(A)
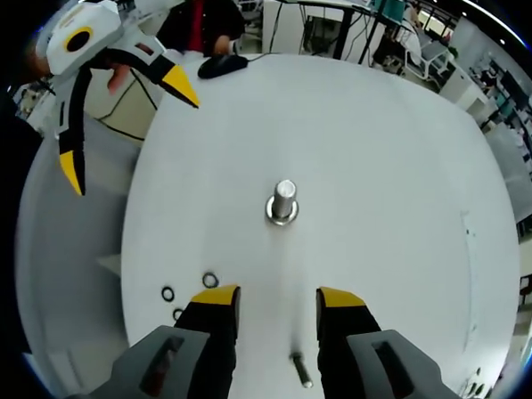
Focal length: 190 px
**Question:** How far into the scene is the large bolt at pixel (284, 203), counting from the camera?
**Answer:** 161mm

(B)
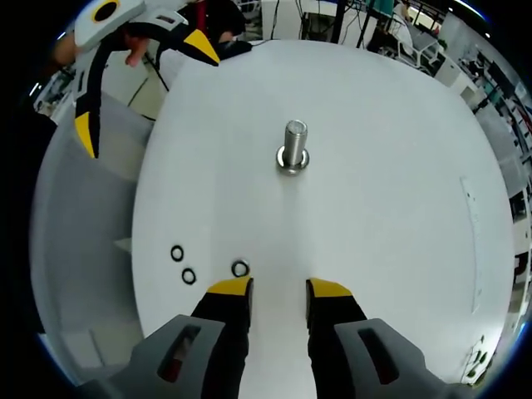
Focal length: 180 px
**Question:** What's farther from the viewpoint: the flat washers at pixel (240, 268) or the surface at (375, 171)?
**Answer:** The surface at (375, 171)

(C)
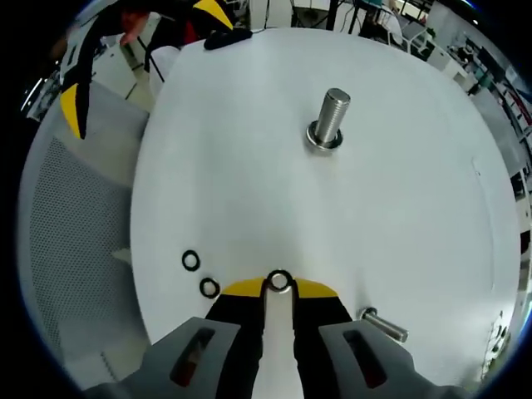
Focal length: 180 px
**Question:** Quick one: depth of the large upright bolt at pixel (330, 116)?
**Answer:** 115mm

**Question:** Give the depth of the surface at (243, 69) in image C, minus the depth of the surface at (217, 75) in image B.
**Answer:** -53mm

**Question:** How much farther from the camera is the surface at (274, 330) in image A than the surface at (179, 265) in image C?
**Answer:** 32mm

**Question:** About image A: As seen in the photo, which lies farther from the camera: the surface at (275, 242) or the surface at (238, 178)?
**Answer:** The surface at (238, 178)

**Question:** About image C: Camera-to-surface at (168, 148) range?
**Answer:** 166mm

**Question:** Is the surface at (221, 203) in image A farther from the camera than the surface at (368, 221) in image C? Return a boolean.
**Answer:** True

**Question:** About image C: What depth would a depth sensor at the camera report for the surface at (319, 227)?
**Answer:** 138mm

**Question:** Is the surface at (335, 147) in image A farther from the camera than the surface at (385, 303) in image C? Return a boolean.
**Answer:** True

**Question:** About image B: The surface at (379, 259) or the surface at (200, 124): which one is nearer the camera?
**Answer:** The surface at (379, 259)

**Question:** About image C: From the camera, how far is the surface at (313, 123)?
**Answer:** 149mm

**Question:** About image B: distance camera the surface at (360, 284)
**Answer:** 153mm

